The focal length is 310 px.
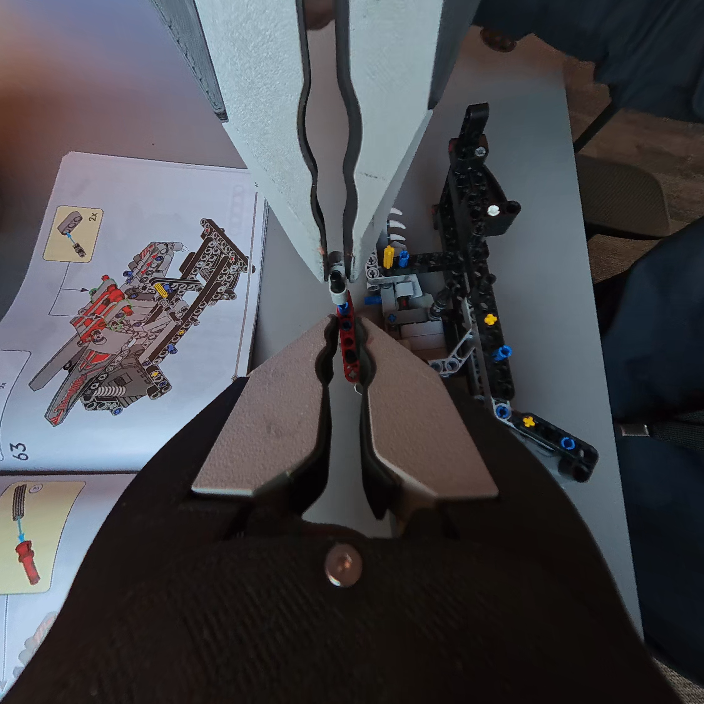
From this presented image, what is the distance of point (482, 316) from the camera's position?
14.0cm

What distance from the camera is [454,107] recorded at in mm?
255

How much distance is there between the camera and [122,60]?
0.221 m

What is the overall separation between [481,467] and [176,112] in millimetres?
287

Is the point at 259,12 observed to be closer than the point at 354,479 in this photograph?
Yes

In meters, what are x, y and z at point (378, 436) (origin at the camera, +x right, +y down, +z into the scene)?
(0.007, 0.021, 0.077)

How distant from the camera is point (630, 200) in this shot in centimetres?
36.7

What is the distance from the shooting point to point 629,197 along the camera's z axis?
14.49 inches

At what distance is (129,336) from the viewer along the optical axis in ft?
0.540

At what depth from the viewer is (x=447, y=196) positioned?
6.76 inches

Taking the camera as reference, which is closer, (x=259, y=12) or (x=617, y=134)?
(x=259, y=12)

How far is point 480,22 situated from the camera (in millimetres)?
224

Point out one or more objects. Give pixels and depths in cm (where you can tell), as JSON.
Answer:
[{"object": "open instruction booklet", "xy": [137, 298], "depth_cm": 17.5}, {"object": "thin red beam", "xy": [349, 348]}, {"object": "chair", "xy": [621, 194], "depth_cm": 36.6}, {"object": "small light-grey beam", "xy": [339, 292], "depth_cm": 12.9}, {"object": "grey table", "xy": [537, 178], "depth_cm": 24.6}]

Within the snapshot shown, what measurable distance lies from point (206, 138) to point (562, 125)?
0.292m

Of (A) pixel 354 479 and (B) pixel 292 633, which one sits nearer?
(B) pixel 292 633

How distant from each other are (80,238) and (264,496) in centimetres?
20.9

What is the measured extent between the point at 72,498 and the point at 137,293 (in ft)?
0.349

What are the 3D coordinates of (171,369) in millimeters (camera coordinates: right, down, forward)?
(-93, 9, 159)
